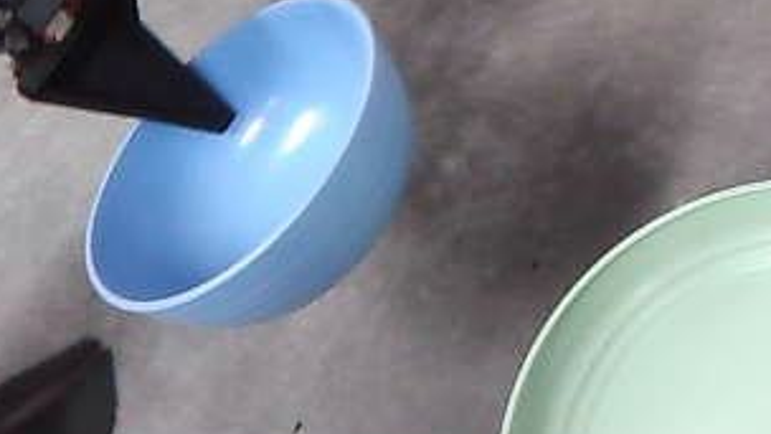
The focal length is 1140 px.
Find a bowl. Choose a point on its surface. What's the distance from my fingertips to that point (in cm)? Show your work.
Where the fingertips would meet: pixel (541, 373), depth ≈ 12.3 cm
Bowl: pixel (216, 229), depth ≈ 46.1 cm
Ahead = object depth − fingertip depth = 46.1 − 12.3 = 33.8 cm
Right of the fingertips ≈ -12.8 cm
Down from the fingertips ≈ 2.3 cm
Distance = √(ahead² + right² + down²) = √(33.8² + (-12.8)² + 2.3²) = 36.2 cm
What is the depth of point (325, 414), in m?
0.481
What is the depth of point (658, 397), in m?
0.415
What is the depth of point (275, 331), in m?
0.520
